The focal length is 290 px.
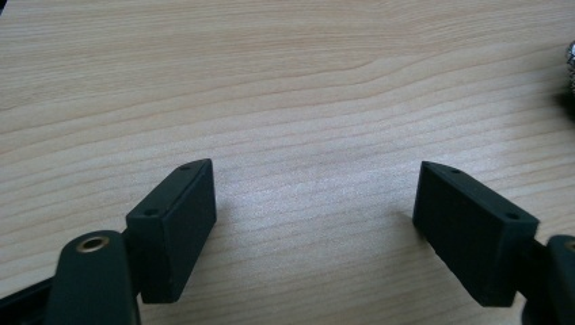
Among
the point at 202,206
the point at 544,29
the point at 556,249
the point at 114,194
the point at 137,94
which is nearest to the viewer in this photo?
the point at 556,249

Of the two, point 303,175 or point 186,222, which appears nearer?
point 186,222

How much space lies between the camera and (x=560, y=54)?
0.15 m

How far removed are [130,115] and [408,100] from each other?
0.407ft

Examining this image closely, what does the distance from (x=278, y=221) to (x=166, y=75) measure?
0.09 meters

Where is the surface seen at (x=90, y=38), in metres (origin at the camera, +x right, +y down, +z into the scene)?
(-0.101, -0.063, 0.149)

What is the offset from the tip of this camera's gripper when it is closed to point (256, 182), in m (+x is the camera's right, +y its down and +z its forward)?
(-0.022, 0.001, 0.001)

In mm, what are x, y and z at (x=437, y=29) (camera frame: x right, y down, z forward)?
(81, -72, 157)

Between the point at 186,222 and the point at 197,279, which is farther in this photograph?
the point at 197,279

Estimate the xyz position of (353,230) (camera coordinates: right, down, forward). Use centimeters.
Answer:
(2.4, 2.5, 10.6)

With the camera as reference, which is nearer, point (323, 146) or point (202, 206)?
point (202, 206)

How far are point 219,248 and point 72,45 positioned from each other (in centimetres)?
13.1

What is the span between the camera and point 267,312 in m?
0.09

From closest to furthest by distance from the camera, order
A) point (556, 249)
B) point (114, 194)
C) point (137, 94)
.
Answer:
point (556, 249), point (114, 194), point (137, 94)

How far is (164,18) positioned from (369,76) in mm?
113

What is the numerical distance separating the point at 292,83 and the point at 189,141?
0.177ft

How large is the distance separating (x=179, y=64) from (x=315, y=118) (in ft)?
0.23

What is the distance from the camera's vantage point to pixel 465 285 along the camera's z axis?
0.238ft

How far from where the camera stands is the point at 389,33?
0.15 meters

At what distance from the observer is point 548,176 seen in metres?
0.12

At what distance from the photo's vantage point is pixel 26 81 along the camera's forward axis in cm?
13.5

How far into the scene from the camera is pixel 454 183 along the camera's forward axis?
7.7 cm

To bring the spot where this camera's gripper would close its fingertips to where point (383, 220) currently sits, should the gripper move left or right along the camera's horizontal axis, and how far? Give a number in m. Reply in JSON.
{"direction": "right", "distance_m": 0.025}

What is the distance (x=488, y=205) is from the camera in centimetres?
6.6

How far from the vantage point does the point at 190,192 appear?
0.07 metres

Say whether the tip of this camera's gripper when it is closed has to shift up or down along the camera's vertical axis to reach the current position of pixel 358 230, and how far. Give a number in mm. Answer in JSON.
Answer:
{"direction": "down", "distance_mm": 18}

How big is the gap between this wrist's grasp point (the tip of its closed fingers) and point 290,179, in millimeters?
9
